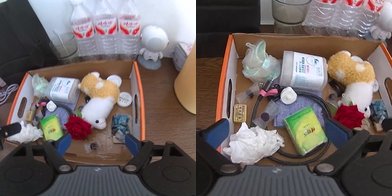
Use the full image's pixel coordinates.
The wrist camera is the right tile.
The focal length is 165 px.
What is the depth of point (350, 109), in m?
0.244
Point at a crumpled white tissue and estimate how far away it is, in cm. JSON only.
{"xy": [254, 142], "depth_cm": 21.4}
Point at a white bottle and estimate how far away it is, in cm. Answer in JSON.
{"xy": [303, 69], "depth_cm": 28.4}
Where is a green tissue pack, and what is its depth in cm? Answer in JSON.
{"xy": [305, 129], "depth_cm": 24.3}
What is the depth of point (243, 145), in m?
0.204
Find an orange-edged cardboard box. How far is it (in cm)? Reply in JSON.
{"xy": [222, 86], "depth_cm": 22.9}
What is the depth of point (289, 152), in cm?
24.9
